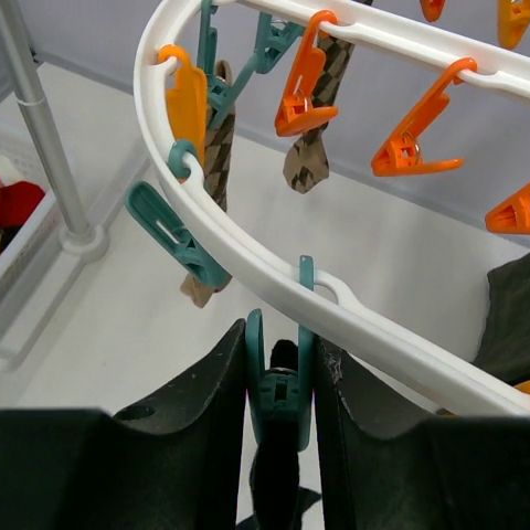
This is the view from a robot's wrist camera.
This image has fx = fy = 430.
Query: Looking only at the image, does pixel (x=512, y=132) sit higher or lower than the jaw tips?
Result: higher
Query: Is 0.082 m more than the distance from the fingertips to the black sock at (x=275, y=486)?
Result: yes
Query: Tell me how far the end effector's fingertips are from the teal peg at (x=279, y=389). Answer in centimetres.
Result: 2.9
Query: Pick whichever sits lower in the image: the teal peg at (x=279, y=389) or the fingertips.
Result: the teal peg at (x=279, y=389)
